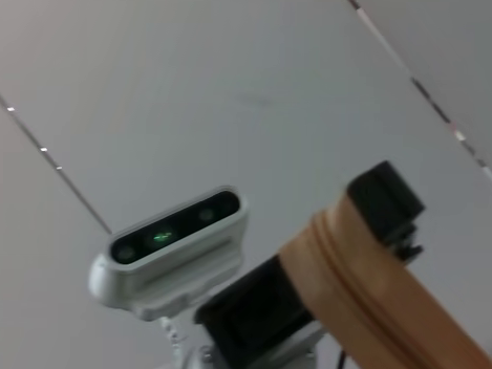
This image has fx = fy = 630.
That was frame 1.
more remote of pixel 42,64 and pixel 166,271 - Pixel 42,64
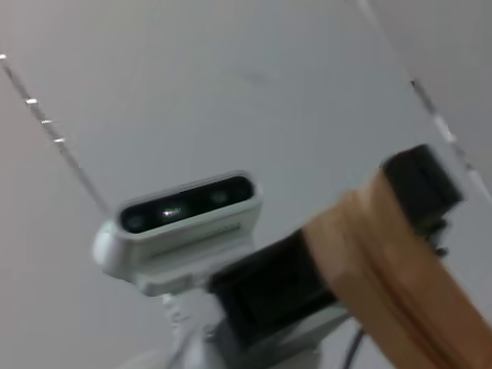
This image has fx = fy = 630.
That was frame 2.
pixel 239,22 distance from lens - 0.751 m
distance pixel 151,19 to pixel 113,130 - 0.135 m
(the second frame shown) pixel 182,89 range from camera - 0.742 m
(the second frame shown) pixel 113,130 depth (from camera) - 0.732 m
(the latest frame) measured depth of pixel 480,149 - 0.741 m
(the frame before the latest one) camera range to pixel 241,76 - 0.760 m
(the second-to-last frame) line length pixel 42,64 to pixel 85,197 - 0.159 m
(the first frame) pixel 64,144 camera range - 0.740 m
